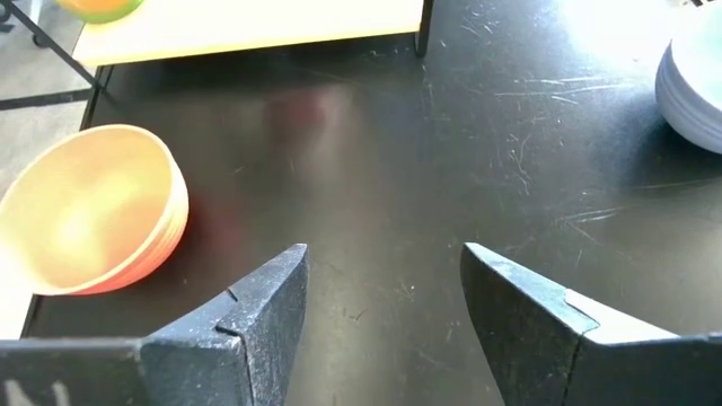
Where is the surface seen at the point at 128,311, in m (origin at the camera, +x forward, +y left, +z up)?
(0.323, 0.206, -0.097)

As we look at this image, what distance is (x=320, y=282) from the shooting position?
31.7cm

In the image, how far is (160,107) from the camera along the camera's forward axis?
1.408 feet

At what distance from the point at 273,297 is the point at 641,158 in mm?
388

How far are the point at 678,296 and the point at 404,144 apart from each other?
257mm

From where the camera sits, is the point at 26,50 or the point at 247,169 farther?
the point at 26,50

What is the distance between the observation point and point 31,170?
12.20 inches

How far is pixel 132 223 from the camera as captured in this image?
0.350 meters

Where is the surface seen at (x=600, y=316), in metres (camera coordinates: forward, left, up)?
(0.064, -0.042, -0.020)

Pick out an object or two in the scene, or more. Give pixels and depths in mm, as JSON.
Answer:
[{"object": "orange bowl", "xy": [91, 214], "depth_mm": 346}]

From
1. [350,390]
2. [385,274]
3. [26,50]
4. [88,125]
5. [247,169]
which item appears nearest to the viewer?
[350,390]

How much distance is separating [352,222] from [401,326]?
10.1 cm

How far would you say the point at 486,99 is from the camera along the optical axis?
385 millimetres

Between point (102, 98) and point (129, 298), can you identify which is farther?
point (102, 98)

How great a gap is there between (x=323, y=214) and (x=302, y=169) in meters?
0.056

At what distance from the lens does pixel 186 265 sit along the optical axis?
0.337m

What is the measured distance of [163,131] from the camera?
16.25 inches

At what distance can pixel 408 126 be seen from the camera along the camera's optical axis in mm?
380
